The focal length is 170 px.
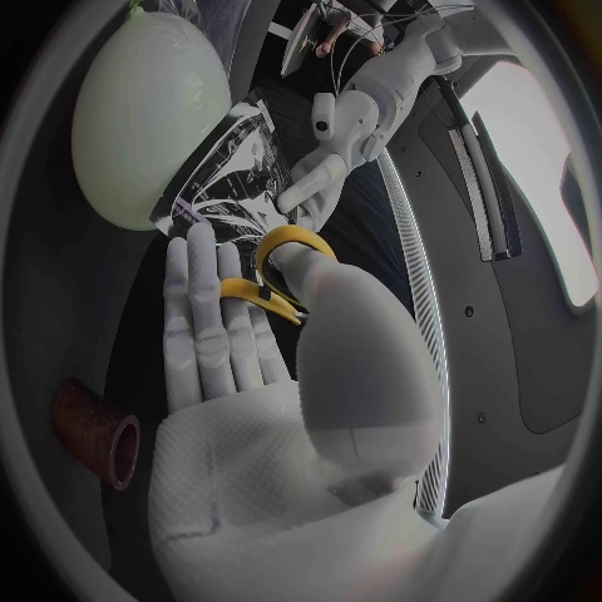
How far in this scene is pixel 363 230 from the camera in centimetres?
123.1

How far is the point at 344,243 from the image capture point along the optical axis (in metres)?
1.068

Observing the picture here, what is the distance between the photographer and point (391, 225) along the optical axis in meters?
1.547

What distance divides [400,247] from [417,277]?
1.128 ft

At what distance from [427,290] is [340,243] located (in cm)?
87.4

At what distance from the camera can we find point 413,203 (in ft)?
4.772

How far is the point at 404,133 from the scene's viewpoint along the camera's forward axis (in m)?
1.642

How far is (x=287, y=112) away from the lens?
1.294m

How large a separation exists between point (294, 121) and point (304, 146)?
36.6cm

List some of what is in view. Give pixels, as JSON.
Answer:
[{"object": "palms", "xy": [238, 464]}]

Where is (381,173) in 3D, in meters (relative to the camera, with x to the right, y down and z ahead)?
(1.185, -1.404, 1.909)

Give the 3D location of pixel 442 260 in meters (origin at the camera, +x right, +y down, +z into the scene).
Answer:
(1.247, -0.274, 1.108)

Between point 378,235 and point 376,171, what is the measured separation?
3.710 feet

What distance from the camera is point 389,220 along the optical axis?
1548 millimetres

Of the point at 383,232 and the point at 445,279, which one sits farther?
the point at 383,232

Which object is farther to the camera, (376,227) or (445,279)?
(376,227)

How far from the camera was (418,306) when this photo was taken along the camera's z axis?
123.7 cm
